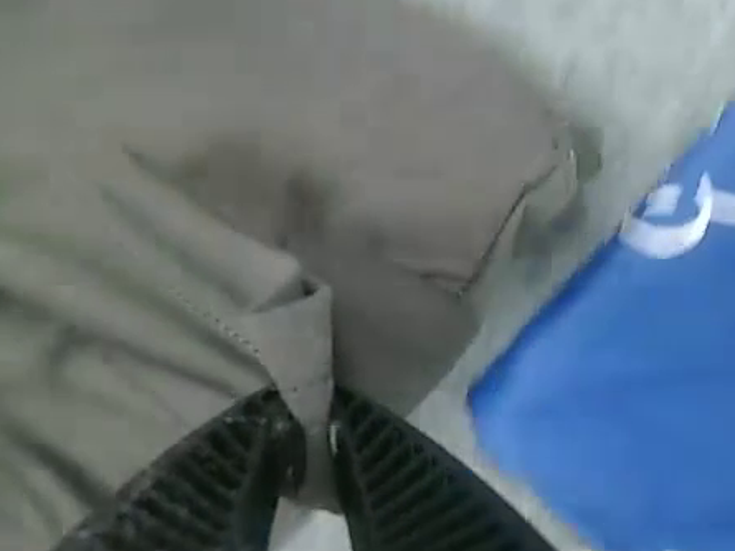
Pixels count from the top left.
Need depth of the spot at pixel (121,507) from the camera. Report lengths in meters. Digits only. 0.096
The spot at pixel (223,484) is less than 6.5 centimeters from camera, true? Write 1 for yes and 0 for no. 0
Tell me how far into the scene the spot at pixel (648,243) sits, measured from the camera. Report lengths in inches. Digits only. 9.1
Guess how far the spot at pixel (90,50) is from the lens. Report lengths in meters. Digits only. 0.213
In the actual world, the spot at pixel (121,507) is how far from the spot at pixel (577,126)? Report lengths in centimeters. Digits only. 19.0
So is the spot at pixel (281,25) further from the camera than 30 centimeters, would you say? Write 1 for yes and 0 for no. 0
